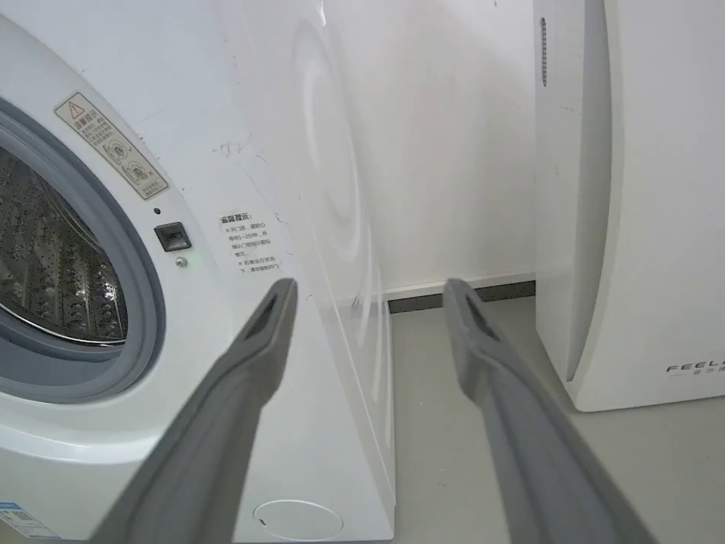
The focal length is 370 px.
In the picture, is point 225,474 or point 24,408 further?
point 24,408

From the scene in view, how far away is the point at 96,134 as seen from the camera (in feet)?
0.829

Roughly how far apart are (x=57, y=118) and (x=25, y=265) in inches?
19.02

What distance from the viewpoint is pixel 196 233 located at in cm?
28.6

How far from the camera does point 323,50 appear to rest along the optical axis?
526 millimetres

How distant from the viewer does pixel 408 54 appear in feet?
2.093

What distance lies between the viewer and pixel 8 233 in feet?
1.830

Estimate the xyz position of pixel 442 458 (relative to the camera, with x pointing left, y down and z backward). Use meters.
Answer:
(-0.127, 0.299, -0.594)

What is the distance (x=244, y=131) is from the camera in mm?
227

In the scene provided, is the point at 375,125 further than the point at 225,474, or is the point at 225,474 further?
the point at 375,125

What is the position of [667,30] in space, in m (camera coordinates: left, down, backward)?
(-0.271, -0.215, -0.314)

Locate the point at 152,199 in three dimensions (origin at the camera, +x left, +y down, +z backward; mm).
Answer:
(157, -54, -275)

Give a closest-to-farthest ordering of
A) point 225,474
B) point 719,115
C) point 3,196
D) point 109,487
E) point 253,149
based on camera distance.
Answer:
point 225,474
point 253,149
point 719,115
point 109,487
point 3,196

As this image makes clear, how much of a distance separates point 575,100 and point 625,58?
69 millimetres

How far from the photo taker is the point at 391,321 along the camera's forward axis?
0.899 meters

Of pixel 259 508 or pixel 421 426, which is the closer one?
pixel 259 508

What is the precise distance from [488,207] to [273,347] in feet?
2.466

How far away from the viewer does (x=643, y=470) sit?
1.687ft

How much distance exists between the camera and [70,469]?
1.449ft

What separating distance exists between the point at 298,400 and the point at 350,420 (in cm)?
5.5

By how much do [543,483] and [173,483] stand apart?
6.0 cm

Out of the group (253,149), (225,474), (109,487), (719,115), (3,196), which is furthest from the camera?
(3,196)

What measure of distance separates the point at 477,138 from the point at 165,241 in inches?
23.54
